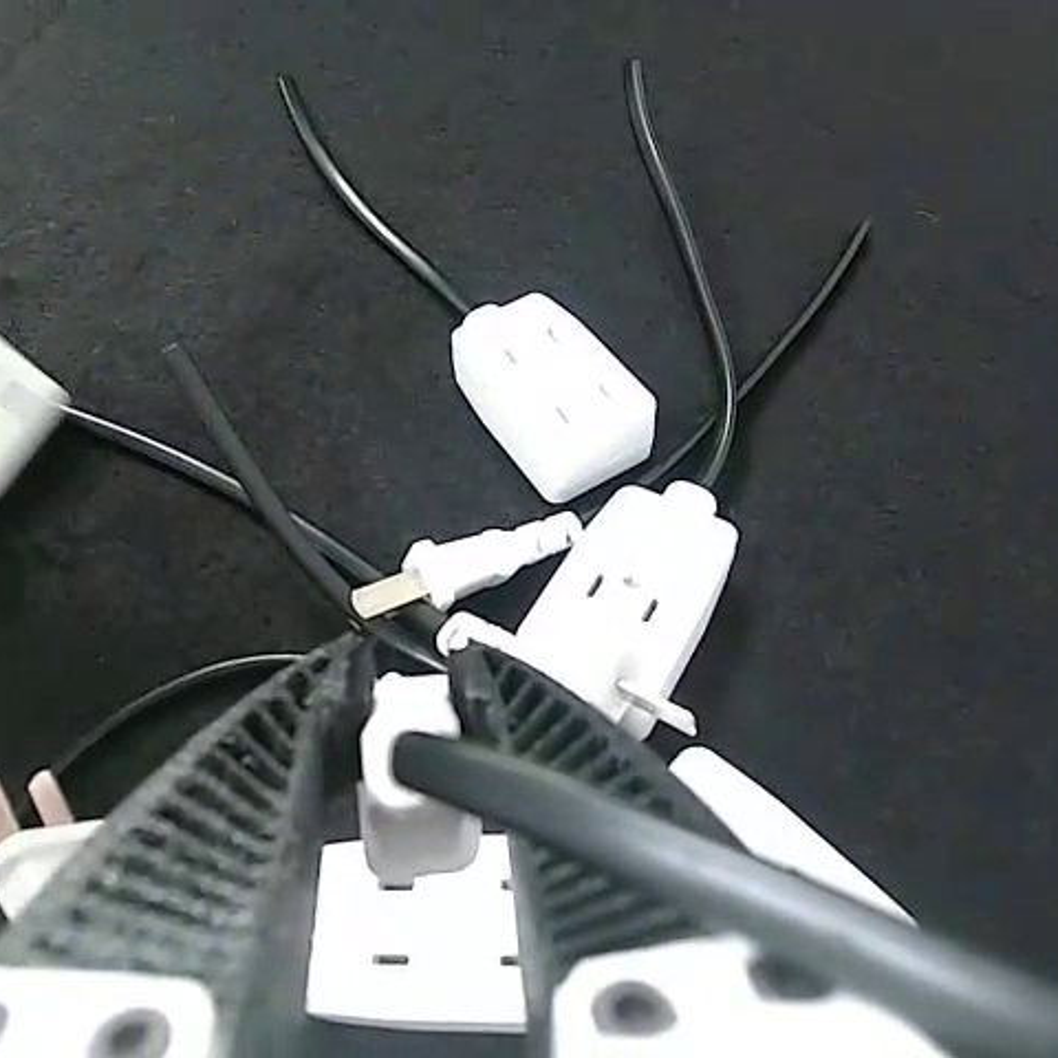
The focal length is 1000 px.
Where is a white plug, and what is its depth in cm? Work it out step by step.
Position in the image: (543, 384)
Edge pixels: (480, 307), (620, 472)
Size in pixels = sqrt((620 - 480)^2 + (472 - 307)^2) = 216 px
Real size: about 5.4 cm
Depth = focal length * real size / size in pixels = 1000 * 5.4 / 216 = 25.0 cm
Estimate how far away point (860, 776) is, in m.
0.20
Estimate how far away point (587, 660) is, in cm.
18.7
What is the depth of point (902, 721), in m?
0.20
